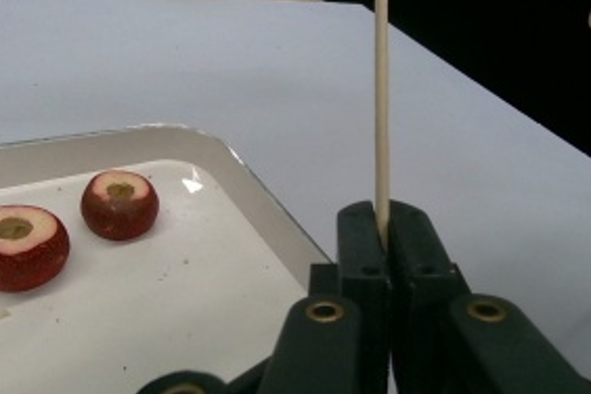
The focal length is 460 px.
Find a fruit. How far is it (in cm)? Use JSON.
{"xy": [15, 239], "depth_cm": 15.3}
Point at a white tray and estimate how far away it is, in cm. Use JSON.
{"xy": [17, 367], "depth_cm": 14.2}
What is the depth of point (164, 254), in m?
0.191
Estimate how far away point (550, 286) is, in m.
0.254
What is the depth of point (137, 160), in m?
0.227
